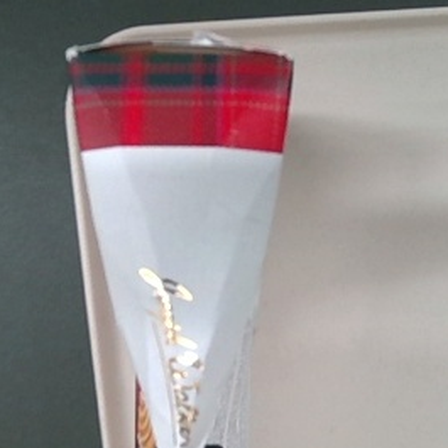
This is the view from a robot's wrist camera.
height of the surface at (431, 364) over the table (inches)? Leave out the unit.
0.0

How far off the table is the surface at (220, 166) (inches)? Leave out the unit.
5.7

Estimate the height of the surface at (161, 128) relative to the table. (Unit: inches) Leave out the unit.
5.6

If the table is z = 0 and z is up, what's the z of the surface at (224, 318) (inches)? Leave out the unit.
6.0

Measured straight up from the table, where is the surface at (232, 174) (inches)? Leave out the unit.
5.7

